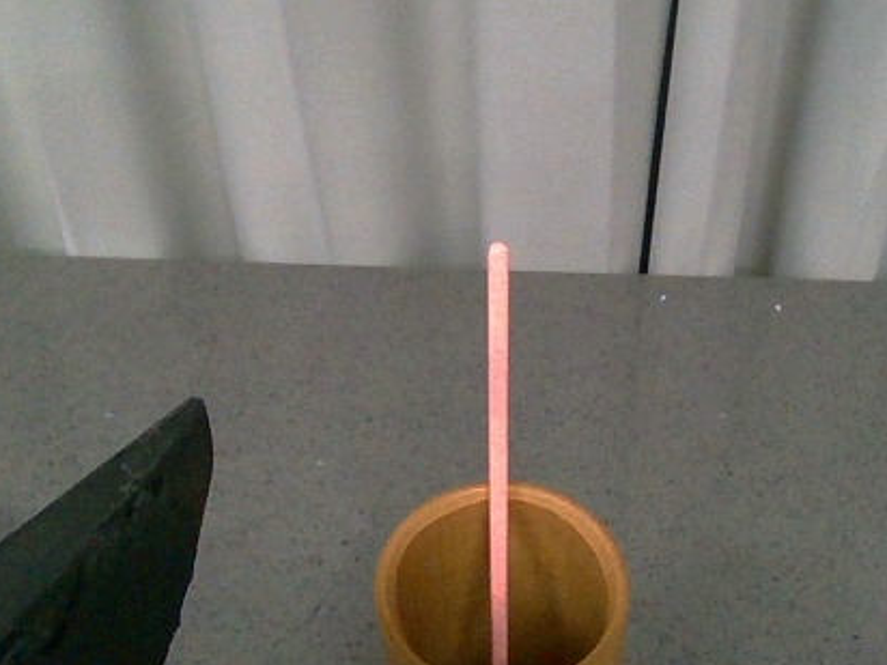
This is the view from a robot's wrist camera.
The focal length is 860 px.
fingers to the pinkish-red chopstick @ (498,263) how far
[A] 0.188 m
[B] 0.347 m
[A]
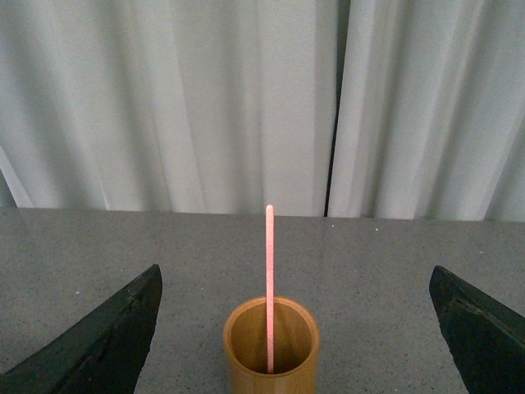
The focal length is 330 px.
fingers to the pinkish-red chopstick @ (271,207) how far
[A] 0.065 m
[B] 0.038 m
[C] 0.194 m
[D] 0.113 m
[C]
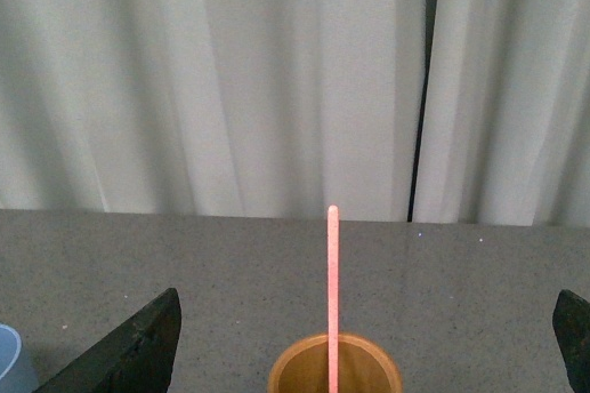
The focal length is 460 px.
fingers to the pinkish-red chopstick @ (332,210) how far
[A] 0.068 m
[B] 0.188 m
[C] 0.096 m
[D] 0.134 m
[B]
